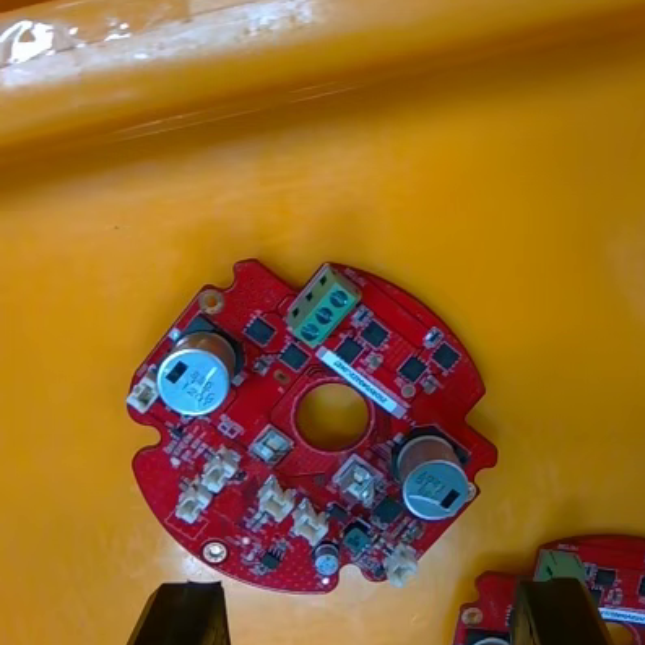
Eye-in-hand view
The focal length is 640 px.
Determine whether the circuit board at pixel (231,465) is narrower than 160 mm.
yes
